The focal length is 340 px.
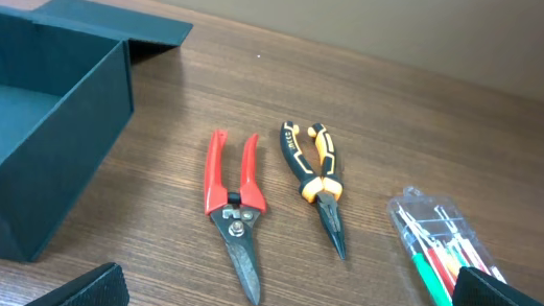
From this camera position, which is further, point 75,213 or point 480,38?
point 480,38

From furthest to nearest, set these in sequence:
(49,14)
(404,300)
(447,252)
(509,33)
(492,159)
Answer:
(509,33) → (49,14) → (492,159) → (447,252) → (404,300)

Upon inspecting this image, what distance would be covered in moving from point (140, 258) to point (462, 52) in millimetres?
585

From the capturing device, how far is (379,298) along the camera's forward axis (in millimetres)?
255

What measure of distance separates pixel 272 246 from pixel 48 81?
0.894 feet

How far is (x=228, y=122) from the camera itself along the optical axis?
1.242ft

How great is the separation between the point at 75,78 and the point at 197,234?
20.2cm

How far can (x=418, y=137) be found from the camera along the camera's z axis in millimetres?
429

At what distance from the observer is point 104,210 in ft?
0.89

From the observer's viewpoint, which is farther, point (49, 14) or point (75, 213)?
point (49, 14)

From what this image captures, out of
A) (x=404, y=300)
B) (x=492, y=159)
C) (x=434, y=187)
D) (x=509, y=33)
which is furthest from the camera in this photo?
(x=509, y=33)

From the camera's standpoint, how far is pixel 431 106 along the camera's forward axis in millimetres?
498

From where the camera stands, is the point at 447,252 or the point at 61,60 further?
the point at 61,60

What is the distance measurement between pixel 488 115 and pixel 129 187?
0.52 m

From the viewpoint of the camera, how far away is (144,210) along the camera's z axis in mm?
277

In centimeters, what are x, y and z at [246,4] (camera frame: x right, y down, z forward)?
(-4.1, -24.7, 56.9)

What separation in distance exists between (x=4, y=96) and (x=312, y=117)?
318 mm

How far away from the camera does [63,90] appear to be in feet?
1.15

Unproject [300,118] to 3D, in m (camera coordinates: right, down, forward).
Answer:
(0.035, -0.042, 0.411)

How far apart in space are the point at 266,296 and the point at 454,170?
281 mm

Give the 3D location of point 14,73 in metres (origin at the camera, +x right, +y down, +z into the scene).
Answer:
(-0.249, -0.077, 0.340)

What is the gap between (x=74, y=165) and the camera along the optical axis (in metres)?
0.26

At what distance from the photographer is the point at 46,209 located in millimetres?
236
